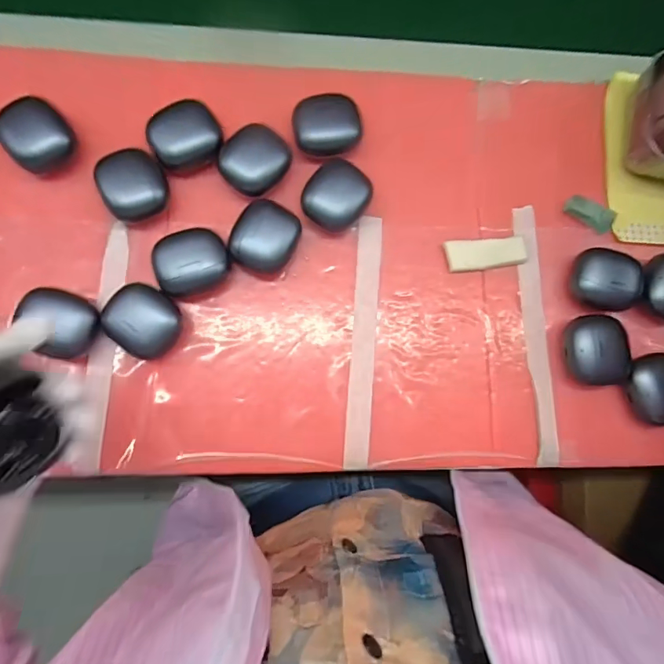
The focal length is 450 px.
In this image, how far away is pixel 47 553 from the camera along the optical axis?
1.978 feet

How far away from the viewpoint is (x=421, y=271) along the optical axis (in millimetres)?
383

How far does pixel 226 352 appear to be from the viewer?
362mm

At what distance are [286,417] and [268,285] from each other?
4.29 inches

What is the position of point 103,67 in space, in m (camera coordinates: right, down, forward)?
(-0.202, -0.235, 0.398)

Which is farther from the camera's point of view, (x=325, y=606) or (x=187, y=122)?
(x=187, y=122)

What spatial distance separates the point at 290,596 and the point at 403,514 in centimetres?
11.1

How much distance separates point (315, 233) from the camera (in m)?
0.381

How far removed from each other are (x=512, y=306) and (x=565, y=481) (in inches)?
14.41

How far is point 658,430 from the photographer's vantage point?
36.7cm

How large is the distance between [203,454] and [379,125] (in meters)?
0.323

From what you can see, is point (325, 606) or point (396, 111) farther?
point (396, 111)

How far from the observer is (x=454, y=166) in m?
0.402

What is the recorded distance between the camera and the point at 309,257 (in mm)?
377

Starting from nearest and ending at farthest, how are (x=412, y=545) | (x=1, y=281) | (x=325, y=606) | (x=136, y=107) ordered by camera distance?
(x=325, y=606) < (x=412, y=545) < (x=1, y=281) < (x=136, y=107)

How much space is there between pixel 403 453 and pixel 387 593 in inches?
5.47

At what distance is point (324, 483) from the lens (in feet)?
1.458

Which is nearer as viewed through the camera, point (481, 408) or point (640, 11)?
point (481, 408)

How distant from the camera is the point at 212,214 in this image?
0.378 m

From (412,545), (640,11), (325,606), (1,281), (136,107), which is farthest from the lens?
(640,11)

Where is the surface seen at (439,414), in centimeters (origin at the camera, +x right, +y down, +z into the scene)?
(8.8, 6.7, 36.8)

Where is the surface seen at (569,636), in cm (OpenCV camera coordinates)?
(10.3, 13.3, 19.5)

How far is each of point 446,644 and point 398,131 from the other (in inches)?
14.94
